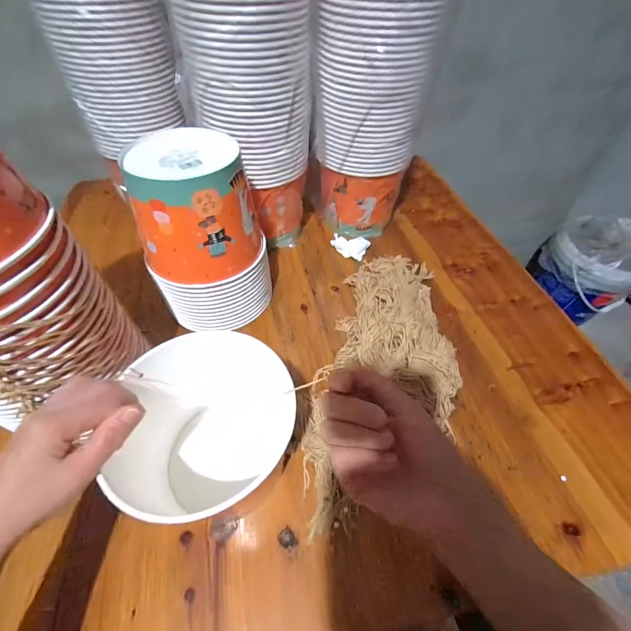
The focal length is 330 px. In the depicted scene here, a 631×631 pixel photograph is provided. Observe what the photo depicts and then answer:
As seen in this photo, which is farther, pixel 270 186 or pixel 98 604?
pixel 270 186

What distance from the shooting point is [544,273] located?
132.1 centimetres

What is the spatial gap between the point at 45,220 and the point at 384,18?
44.1cm

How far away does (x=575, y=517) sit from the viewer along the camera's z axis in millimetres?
350

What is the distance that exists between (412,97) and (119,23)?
40.8 cm

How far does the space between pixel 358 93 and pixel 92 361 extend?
1.566 feet

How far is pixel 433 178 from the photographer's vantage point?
0.81 metres

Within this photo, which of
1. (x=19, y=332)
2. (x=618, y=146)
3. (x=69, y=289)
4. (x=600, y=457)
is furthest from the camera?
(x=618, y=146)

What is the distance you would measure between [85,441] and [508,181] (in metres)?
1.65

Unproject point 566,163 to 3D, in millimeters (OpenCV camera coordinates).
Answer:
(898, -542, 1189)

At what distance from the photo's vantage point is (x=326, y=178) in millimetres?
581

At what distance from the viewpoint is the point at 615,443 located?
396 millimetres

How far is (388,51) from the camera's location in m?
0.43

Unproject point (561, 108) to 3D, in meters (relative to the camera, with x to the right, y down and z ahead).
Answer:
(0.859, -0.721, 1.161)

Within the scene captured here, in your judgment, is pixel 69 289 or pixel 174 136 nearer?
pixel 69 289

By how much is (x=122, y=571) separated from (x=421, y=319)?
17.16 inches

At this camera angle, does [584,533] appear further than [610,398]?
No

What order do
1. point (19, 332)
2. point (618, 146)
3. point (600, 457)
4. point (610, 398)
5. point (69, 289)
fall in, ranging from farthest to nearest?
point (618, 146), point (610, 398), point (600, 457), point (69, 289), point (19, 332)

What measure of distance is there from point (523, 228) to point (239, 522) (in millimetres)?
1530

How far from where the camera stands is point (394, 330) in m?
0.43

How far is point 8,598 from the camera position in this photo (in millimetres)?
311

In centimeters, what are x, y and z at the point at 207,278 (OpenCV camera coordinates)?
(-13.7, -4.8, 42.5)

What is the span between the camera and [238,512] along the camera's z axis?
0.36 m
